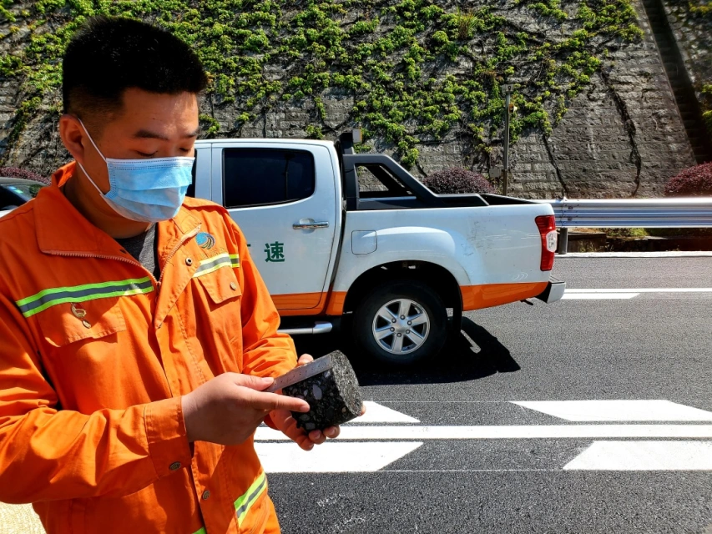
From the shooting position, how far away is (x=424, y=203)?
533 centimetres

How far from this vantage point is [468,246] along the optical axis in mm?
5023

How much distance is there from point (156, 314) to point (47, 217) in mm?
316

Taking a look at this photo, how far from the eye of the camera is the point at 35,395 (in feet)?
3.68

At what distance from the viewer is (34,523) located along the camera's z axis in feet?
8.29

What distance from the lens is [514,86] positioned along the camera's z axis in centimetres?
1667

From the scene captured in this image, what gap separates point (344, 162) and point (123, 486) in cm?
434

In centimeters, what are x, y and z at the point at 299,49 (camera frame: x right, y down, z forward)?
(-169, -646, 1689)

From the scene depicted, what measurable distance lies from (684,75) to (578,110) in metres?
3.56

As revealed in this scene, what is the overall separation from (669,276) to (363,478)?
282 inches

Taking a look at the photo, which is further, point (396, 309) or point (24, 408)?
point (396, 309)

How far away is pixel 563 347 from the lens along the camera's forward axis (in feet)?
18.5

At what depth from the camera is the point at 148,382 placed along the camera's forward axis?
126 cm

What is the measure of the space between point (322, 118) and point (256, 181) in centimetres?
1207

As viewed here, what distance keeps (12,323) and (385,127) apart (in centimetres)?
1607

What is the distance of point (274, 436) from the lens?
3938 mm

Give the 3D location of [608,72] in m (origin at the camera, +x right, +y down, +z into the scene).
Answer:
(7.40, -5.72, 16.70)

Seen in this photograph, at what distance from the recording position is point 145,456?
112cm

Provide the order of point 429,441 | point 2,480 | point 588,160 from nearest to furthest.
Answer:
point 2,480
point 429,441
point 588,160

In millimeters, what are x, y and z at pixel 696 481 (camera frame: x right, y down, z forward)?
(1933, 1215, 3229)

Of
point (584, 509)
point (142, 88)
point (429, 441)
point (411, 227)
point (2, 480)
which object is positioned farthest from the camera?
point (411, 227)

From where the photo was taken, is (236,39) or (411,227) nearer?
(411,227)

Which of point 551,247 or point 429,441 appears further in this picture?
point 551,247
